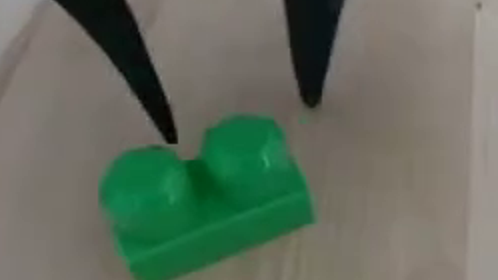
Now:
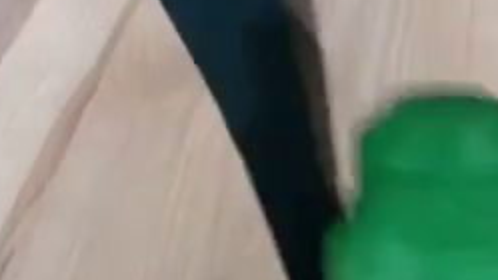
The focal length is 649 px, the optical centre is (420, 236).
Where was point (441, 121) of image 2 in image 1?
moved
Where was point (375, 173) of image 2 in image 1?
moved
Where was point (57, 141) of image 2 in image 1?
out of view
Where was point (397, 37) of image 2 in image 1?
hidden
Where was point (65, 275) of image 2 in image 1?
out of view
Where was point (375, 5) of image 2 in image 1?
out of view
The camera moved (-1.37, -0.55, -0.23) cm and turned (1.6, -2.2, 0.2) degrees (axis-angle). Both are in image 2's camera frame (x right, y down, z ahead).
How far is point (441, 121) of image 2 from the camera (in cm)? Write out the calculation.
Match in image 1: it moved, so can't triangulate
Estimated depth: about 8.8 cm
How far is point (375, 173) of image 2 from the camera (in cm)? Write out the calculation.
Match in image 1: it moved, so can't triangulate
Estimated depth: about 8.5 cm
